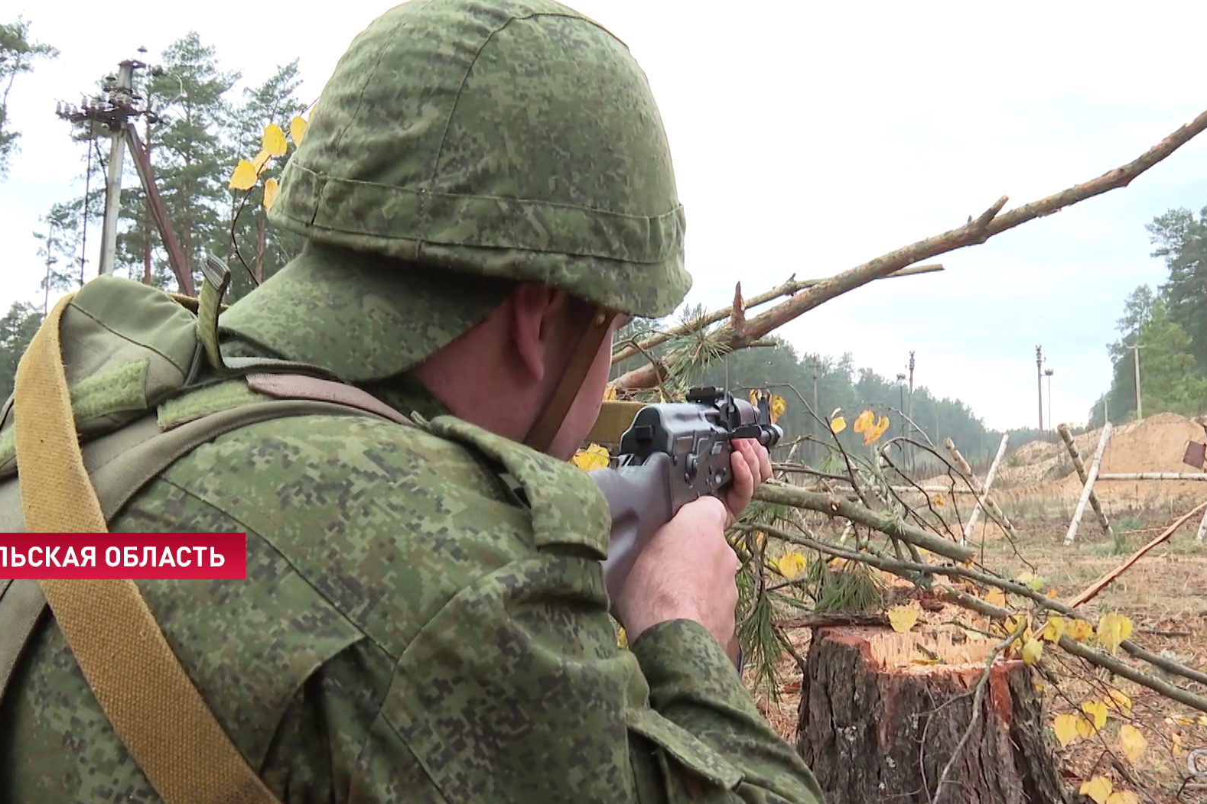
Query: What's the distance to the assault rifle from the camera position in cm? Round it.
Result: ~140 centimetres.
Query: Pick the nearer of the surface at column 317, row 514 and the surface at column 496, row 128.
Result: The surface at column 317, row 514.
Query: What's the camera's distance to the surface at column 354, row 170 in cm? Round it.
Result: ~116 centimetres.
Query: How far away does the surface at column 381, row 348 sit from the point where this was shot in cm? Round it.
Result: ~112 centimetres.
